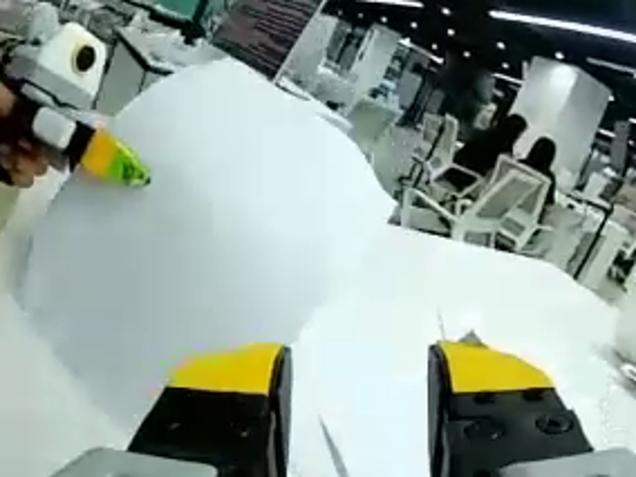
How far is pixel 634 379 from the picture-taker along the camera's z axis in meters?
0.59

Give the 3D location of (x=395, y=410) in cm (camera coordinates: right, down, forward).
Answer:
(6.4, 15.4, 39.2)

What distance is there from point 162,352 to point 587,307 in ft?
3.01

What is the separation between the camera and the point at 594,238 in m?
3.30

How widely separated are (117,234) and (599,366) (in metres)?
0.68

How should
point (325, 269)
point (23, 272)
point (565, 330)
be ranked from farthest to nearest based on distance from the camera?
point (565, 330), point (23, 272), point (325, 269)

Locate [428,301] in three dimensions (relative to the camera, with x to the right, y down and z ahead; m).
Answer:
(0.153, 0.092, 0.649)

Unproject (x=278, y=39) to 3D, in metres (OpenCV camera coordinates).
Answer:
(-0.080, -0.380, 0.848)

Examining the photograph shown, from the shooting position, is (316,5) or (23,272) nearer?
(23,272)

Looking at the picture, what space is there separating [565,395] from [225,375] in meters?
0.55

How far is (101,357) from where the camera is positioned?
29.5cm

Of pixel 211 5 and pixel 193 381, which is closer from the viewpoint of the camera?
pixel 193 381

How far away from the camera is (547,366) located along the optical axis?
0.58 metres

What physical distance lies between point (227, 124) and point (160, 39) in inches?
30.58

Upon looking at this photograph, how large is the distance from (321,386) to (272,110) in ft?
0.75

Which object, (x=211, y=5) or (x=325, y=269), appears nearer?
(x=325, y=269)

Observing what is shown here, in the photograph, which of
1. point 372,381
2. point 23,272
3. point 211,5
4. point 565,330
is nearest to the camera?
point 23,272

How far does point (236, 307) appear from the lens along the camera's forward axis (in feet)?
0.94

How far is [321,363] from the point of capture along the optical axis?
423 millimetres

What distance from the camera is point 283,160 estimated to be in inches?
11.89

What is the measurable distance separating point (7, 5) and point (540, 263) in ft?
10.90

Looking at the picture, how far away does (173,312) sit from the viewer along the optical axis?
0.29 metres

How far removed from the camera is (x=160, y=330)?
292 millimetres
